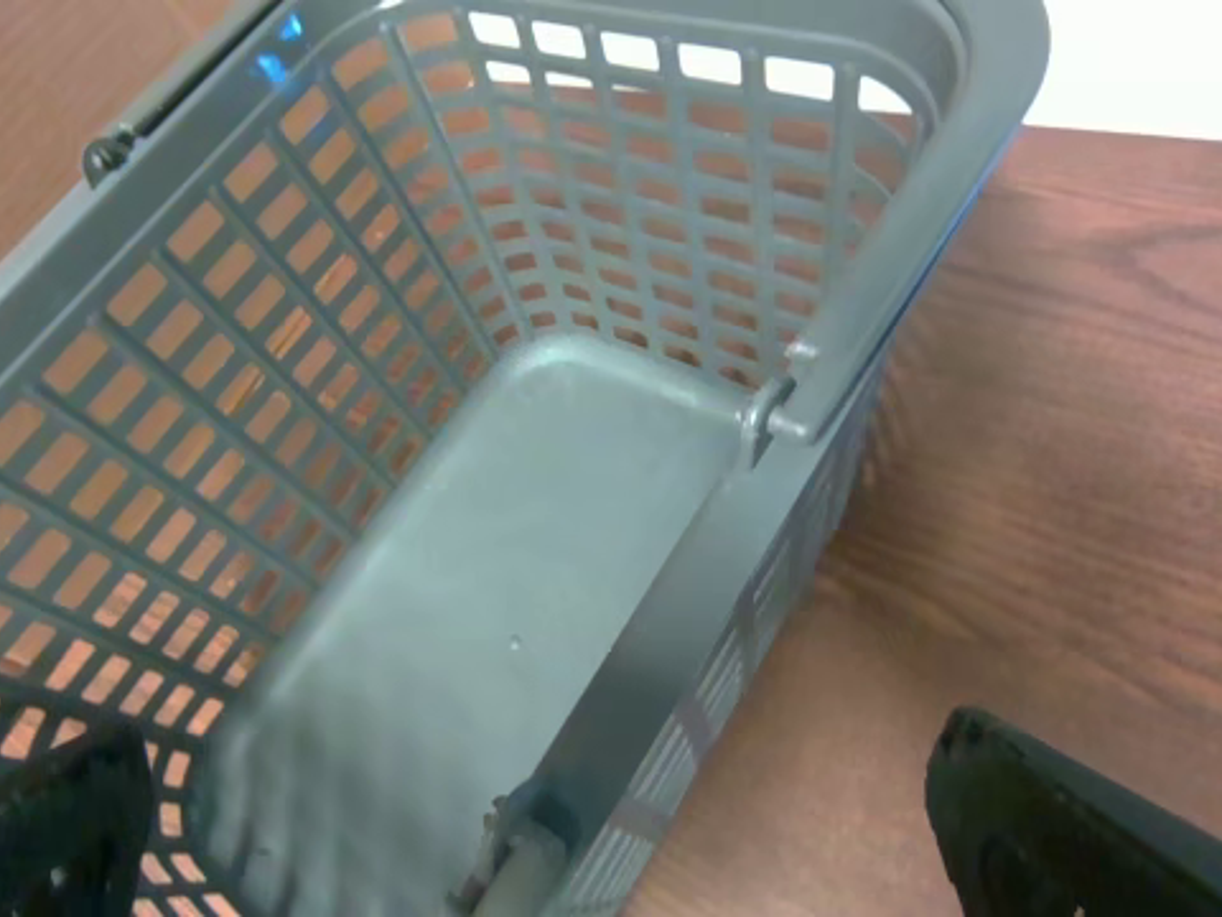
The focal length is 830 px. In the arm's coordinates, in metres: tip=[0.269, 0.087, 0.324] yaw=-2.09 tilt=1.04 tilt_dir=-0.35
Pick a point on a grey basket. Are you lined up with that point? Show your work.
Grey basket: at (339, 482)
Spot straight below the gripper: (627, 829)
Offset right in the picture ≈ -0.189 m
Offset up in the picture ≈ 0.212 m
Picture right, in the arm's axes = (cos(yaw), sin(yaw)) = (cos(-2.09), sin(-2.09)) = (-0.496, -0.868)
Picture up, in the arm's axes = (-sin(yaw), cos(yaw)) = (0.868, -0.496)
Move = offset right * picture right + offset up * picture up = -0.189 * (-0.496, -0.868) + 0.212 * (0.868, -0.496) = (0.278, 0.059) m
New position = tip + move = (0.269, 0.087) + (0.278, 0.059) = (0.547, 0.146) m
Distance to move = sqrt(0.278^2 + 0.059^2) = 0.284 m
Lined up (within 0.02 m)? 0.284 >= 0.02, so no
